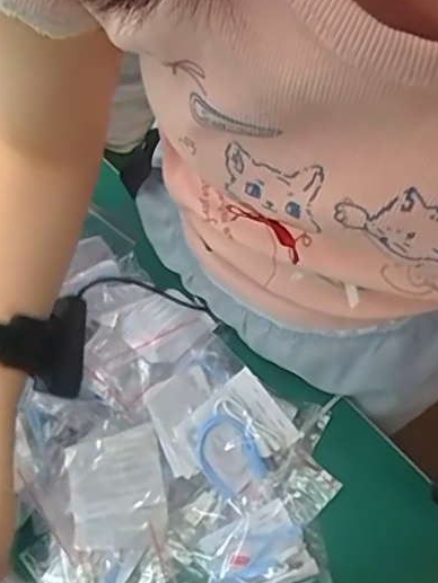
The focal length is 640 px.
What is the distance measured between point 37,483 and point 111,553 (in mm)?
78

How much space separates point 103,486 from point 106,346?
105 mm

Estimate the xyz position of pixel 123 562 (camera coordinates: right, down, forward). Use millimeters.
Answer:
(-72, 205, 467)

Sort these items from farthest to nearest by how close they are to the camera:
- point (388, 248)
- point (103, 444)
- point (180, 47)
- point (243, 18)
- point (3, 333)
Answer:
point (103, 444) → point (3, 333) → point (388, 248) → point (180, 47) → point (243, 18)

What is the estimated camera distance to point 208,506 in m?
0.481

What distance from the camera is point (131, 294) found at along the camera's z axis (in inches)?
20.64

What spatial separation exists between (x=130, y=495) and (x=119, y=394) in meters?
0.076

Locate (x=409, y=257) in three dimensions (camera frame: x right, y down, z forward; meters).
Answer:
(0.076, -0.013, 0.260)

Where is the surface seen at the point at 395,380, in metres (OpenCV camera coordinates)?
(0.129, 0.066, 0.469)

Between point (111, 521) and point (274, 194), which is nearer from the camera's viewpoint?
point (274, 194)

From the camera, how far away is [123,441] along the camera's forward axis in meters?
0.462

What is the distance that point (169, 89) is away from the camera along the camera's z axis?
25.5 cm

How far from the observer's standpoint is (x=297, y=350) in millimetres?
464

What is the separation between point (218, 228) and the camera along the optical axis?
0.361m

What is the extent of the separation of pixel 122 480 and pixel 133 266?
17.6cm

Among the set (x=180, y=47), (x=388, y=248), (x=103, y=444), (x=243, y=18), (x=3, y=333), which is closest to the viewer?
(x=243, y=18)

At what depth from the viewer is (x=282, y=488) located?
19.10 inches

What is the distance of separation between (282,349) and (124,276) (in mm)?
149

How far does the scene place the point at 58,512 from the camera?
0.452m

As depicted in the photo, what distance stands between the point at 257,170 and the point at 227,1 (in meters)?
0.085

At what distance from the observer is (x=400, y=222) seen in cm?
24.5

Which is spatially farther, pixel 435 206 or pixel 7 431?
pixel 7 431

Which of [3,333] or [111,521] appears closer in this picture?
[3,333]
